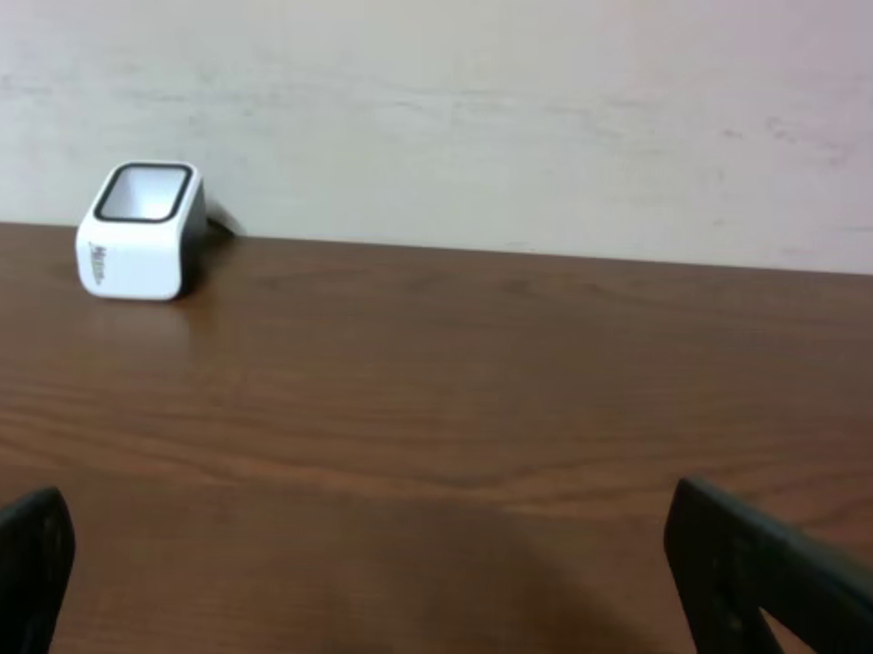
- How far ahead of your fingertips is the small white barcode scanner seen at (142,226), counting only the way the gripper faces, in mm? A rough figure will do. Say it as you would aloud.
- three hundred ninety-three millimetres
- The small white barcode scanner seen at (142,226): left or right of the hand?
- left
